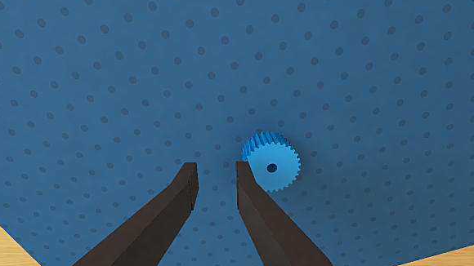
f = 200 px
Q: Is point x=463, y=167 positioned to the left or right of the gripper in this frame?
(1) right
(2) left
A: (1) right
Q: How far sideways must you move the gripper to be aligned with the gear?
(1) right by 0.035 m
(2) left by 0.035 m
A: (1) right by 0.035 m
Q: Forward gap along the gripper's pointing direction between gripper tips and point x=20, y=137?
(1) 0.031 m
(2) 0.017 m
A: (1) 0.031 m
